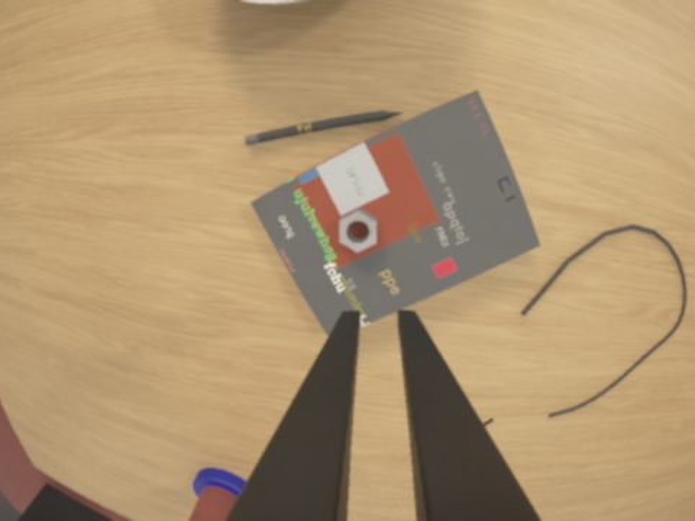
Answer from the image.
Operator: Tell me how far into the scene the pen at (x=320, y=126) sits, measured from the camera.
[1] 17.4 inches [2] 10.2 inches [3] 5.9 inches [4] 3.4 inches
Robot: 2
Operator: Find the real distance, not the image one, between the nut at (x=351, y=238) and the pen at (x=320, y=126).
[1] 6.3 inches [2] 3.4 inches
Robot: 2
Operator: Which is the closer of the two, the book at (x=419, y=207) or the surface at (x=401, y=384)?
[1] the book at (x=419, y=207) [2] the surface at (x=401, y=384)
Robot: 1
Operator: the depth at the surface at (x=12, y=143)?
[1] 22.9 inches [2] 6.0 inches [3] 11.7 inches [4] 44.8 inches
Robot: 3
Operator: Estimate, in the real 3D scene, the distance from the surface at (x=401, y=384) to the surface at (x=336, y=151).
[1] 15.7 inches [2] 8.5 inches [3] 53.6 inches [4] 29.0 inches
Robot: 2
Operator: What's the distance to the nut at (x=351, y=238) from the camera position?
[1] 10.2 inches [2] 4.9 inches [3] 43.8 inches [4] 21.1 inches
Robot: 1
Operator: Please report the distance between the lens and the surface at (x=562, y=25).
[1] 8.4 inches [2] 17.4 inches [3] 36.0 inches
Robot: 1
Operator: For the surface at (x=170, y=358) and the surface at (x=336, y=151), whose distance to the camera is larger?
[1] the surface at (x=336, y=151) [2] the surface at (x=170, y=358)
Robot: 2
